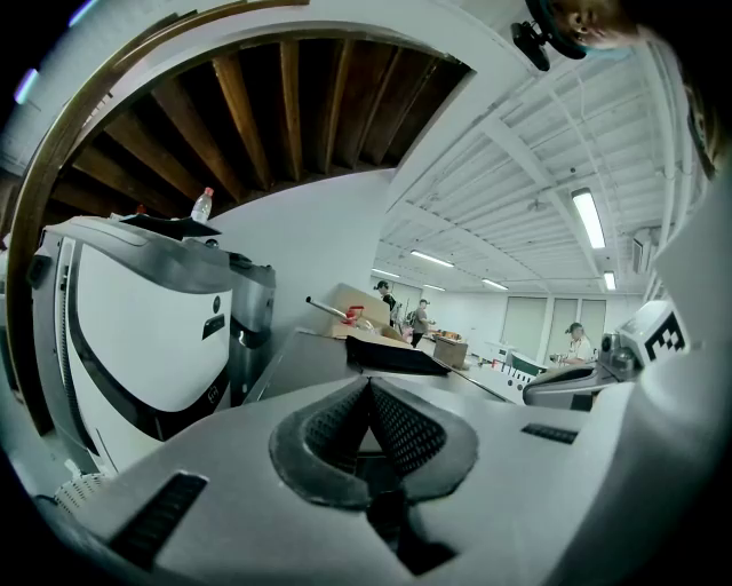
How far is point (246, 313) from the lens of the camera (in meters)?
0.87

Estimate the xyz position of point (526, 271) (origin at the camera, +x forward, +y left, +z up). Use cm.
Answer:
(322.8, -376.7, 49.5)

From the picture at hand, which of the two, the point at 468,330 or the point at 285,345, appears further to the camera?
the point at 468,330

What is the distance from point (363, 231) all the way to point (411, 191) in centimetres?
84.0

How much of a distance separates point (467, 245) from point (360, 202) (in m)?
2.40

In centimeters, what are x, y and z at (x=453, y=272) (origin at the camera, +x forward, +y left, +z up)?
(452.0, -239.7, 55.1)

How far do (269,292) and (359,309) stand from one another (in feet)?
1.97

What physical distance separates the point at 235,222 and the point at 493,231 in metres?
3.44

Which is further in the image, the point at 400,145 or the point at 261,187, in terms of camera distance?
the point at 400,145

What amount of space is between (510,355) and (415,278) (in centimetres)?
357.8

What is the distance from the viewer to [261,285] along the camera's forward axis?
3.074ft

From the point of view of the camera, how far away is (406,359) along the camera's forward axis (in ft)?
1.87

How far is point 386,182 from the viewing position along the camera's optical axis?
65.56 inches

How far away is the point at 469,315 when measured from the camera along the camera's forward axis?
4889 mm

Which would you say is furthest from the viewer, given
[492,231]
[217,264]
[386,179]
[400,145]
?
[492,231]

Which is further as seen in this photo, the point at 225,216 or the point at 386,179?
the point at 386,179

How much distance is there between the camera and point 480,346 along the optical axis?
4.52 m

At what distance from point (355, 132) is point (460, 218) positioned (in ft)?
6.65

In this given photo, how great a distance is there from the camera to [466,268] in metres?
4.21

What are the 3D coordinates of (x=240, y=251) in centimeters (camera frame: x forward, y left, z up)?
(127.5, 109.5, 35.8)

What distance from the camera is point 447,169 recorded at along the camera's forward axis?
1553 mm

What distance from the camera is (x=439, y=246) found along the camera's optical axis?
3.48 m

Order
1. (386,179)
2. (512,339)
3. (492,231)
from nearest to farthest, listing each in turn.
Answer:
(386,179)
(492,231)
(512,339)
